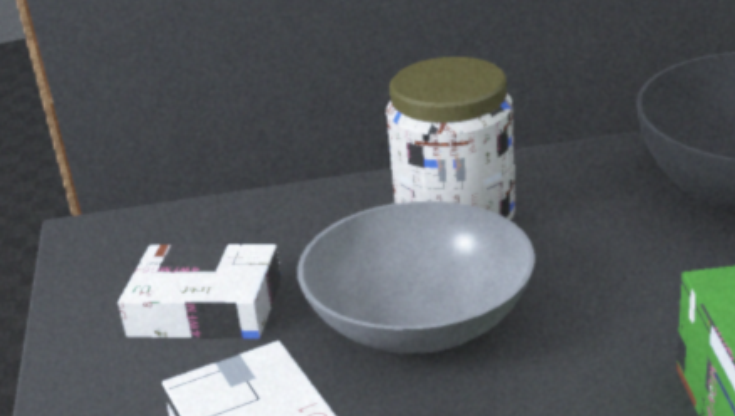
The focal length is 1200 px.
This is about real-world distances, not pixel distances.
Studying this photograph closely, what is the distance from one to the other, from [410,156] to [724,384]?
0.284 meters

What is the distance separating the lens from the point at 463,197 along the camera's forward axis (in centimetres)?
81.2

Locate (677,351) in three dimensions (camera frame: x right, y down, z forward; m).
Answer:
(0.184, 0.085, 0.709)

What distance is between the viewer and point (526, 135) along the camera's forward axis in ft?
4.015

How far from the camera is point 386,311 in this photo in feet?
2.515

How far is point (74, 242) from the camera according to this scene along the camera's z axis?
2.911 feet

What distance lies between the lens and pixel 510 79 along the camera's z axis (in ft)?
3.908

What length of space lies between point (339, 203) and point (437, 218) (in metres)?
0.120

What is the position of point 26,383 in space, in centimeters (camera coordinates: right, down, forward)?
(-21.0, 10.8, 74.2)

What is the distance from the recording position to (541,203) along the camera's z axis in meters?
0.874

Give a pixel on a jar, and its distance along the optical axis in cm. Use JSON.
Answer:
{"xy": [452, 135], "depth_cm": 78.9}

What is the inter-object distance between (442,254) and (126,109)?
1.512 ft

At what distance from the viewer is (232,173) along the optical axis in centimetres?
119.5

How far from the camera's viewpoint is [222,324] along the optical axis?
0.758m

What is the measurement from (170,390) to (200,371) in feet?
0.063
